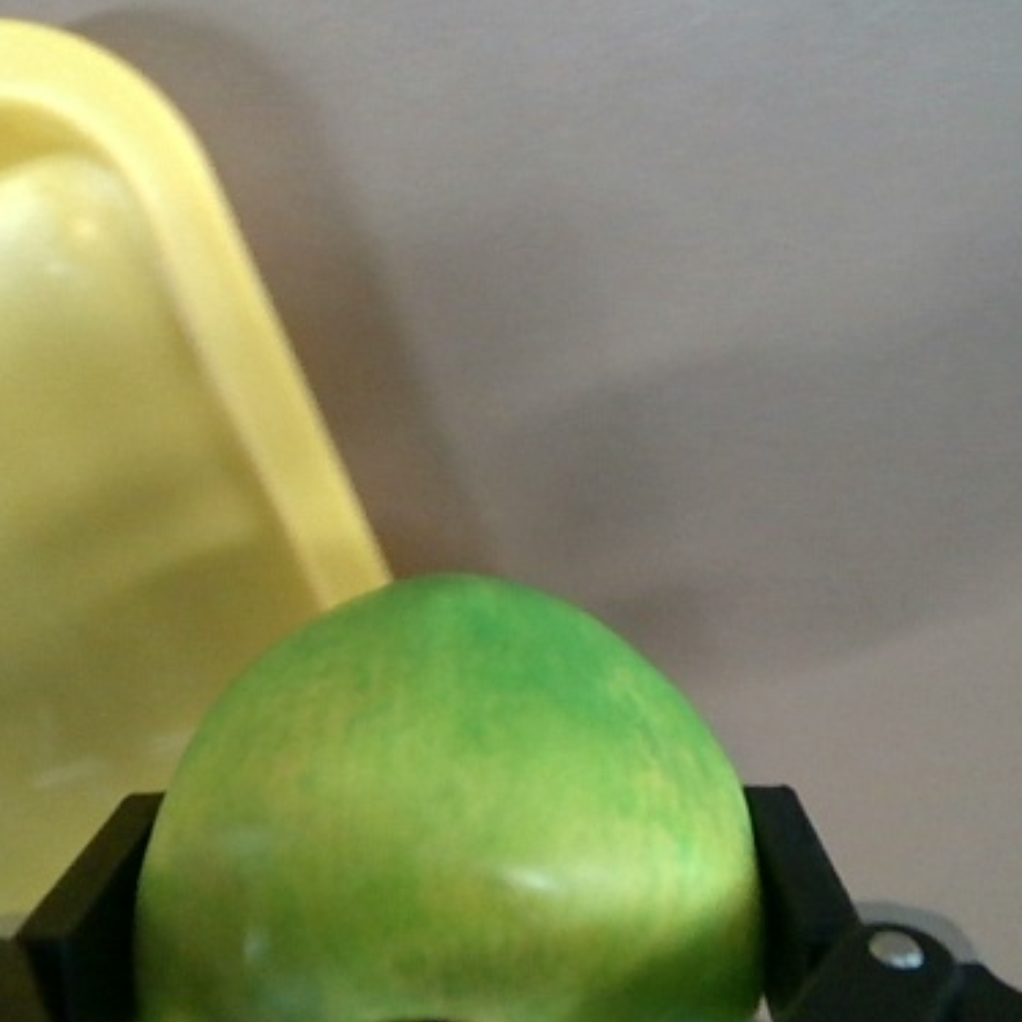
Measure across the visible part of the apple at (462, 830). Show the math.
Actual span ≈ 7.1 cm
Endpoints: (154, 830), (750, 830)
Apparent span = 750 − 154 = 596 px
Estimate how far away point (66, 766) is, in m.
0.244
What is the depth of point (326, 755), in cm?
11.6
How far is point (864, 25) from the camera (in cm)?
20.7
